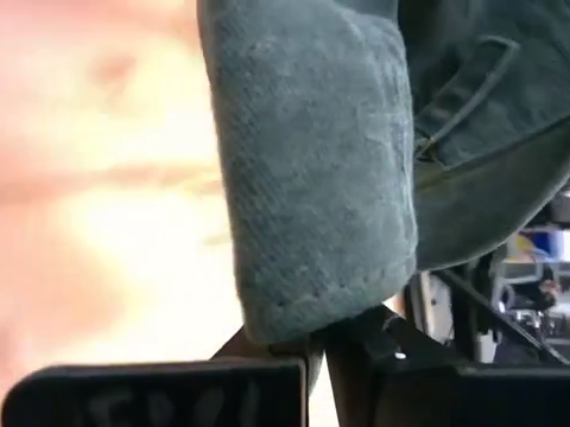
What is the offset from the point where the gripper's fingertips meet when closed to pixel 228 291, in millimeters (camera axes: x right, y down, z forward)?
(-54, 42, 196)

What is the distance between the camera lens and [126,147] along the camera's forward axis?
239 millimetres

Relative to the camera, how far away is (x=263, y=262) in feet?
0.25

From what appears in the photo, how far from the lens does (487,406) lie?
1.46 inches

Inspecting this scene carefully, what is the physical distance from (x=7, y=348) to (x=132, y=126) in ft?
0.46

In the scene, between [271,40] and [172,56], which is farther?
[172,56]

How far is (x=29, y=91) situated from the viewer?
19.4 centimetres

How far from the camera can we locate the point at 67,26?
0.699ft

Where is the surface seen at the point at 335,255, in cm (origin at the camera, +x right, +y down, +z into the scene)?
(1.1, 0.9, 8.1)

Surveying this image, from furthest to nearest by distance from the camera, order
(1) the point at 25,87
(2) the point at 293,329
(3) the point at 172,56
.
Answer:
(3) the point at 172,56 → (1) the point at 25,87 → (2) the point at 293,329

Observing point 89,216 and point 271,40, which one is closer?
point 271,40

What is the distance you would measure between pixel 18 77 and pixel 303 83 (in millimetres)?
180

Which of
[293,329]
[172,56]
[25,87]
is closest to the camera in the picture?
[293,329]

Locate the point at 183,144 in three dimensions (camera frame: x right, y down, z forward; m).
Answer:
(-0.074, -0.050, 0.278)

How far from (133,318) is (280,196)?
0.635ft

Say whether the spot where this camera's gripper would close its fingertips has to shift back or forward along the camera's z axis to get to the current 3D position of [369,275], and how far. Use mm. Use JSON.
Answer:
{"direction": "back", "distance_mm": 25}

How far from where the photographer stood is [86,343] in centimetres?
20.9

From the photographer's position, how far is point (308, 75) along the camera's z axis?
0.08 metres

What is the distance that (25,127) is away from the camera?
19.1cm

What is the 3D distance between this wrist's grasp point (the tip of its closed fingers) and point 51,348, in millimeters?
162

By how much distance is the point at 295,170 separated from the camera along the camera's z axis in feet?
0.26

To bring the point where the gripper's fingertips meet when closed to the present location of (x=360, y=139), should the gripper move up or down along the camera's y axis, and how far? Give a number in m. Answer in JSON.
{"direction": "up", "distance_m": 0.037}

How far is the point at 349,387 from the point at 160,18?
277 millimetres

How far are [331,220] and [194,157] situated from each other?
22.2cm

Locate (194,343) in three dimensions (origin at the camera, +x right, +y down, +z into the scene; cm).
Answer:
(-6.5, 9.3, 27.3)

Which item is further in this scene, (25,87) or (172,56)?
(172,56)

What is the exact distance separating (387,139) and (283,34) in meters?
0.03
